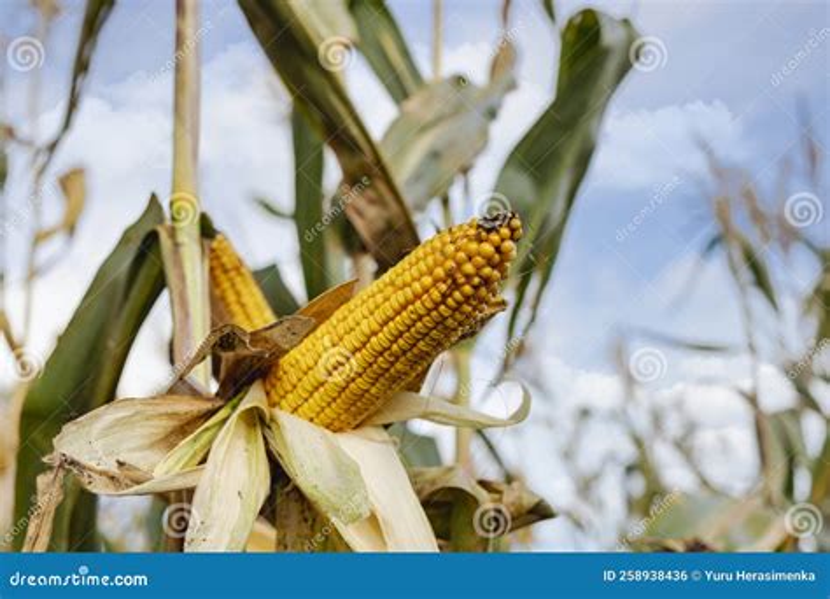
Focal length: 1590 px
depth to the corn cob at pixel (379, 321) (cm) = 83.5
camera range to the corn husk at pixel (126, 438) (cm) = 87.1
closest between pixel (240, 458) and the green corn leaf at pixel (88, 370) = pixel (240, 458)
pixel (496, 247) depth (cm) = 79.0
deeper object, pixel (571, 72) vs pixel (56, 398) = pixel (571, 72)
est. distance the green corn leaf at pixel (88, 370) to the corn cob at pixel (379, 321) (cm) = 27.7
the corn husk at pixel (126, 438) distance from pixel (56, 398) (cm) = 17.1
